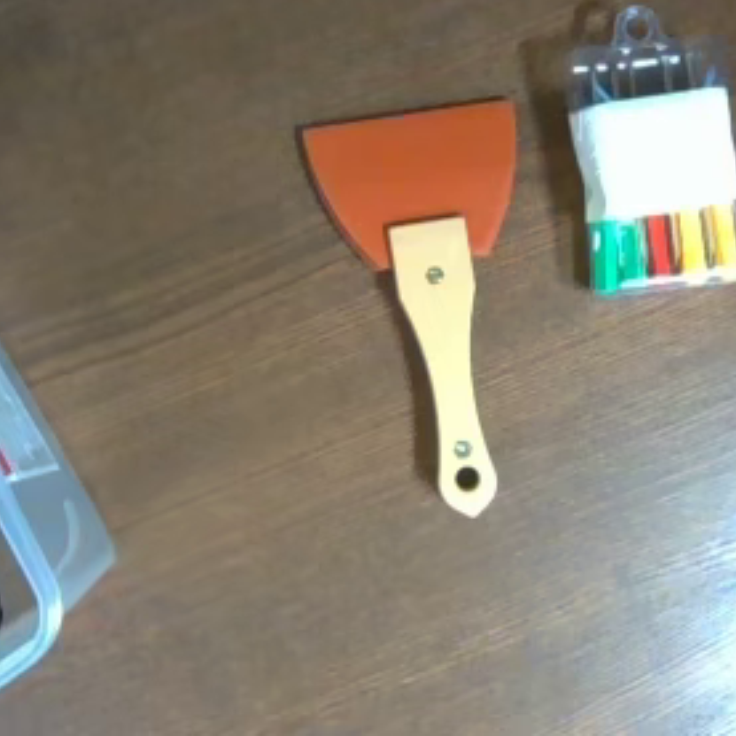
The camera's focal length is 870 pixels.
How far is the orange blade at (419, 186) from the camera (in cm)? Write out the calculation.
Physical size ≈ 8.6 cm
Edges: (324, 201), (510, 173)
Size in the image = √((510 - 324)² + (201 - 173)²) = 188 px
Depth = focal length · physical size / size in the image = 870 · 8.6 / 188 = 39.8 cm
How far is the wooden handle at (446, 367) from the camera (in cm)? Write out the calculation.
Physical size ≈ 12.8 cm
Edges: (426, 221), (467, 513)
Size in the image = √((467 - 426)² + (513 - 221)²) = 295 px
Depth = focal length · physical size / size in the image = 870 · 12.8 / 295 = 37.7 cm
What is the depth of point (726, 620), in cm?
37.9
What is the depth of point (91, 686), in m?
0.38
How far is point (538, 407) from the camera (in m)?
0.39
